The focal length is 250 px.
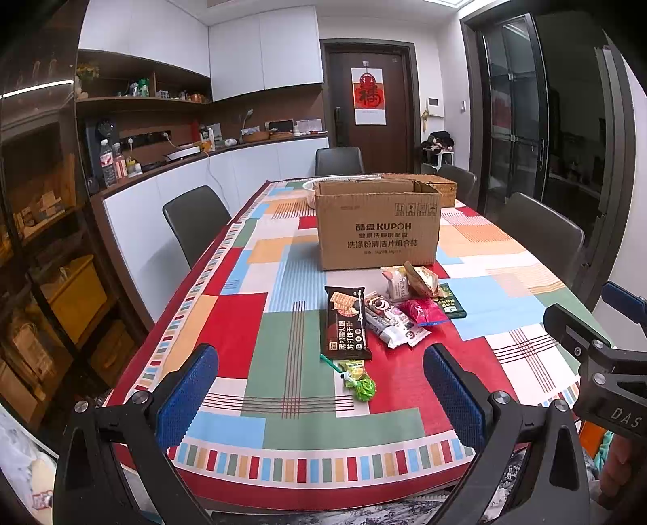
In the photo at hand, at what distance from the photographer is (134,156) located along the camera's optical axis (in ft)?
3.862

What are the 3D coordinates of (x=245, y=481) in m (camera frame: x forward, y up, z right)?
(0.173, -0.203, -0.074)

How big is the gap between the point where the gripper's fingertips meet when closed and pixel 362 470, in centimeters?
16.6

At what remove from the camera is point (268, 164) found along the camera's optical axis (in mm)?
2041

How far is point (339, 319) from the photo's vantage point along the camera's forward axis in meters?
0.334

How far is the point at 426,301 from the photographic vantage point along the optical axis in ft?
1.121

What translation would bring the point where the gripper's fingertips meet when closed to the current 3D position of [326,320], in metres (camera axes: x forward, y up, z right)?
(0.241, -0.034, 0.009)

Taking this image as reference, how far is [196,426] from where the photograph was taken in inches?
8.84

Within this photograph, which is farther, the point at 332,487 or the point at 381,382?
the point at 381,382

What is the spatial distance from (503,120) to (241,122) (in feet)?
7.696

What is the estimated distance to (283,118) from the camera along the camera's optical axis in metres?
2.042

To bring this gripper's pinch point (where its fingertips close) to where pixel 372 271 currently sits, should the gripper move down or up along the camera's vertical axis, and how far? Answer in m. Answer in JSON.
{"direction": "up", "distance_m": 0.042}

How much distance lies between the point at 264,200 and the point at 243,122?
5.461 ft

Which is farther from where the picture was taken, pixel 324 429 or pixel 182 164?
pixel 182 164

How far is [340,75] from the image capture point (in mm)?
1951

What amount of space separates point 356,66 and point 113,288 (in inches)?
109.77

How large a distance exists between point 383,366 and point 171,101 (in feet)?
6.806

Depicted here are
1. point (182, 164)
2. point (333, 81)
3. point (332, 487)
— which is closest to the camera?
point (332, 487)

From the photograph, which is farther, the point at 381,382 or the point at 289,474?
the point at 381,382

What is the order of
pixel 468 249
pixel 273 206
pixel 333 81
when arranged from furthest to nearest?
1. pixel 333 81
2. pixel 273 206
3. pixel 468 249

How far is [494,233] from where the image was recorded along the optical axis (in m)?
0.588

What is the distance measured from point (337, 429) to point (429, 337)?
0.182 metres

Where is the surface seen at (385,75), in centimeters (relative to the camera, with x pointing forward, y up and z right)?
(192.7, 210.4, 68.0)

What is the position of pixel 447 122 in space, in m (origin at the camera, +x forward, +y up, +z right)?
(1.957, 1.559, 1.295)

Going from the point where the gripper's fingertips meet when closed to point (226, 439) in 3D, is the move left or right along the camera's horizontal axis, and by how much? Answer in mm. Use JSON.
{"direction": "left", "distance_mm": 103}

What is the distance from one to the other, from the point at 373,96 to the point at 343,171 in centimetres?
114.8

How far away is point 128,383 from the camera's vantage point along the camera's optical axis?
26.2 cm
